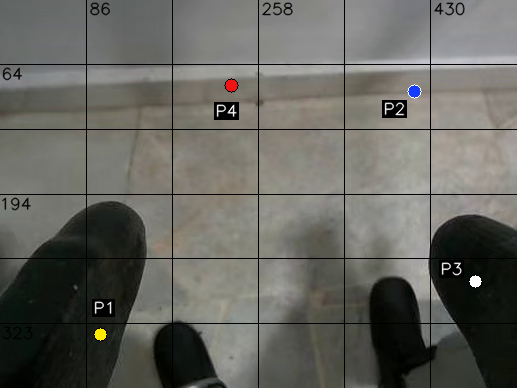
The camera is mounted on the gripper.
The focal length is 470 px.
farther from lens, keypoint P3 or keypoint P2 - keypoint P2
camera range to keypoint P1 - 3.0 in
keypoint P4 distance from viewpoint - 25.9 in
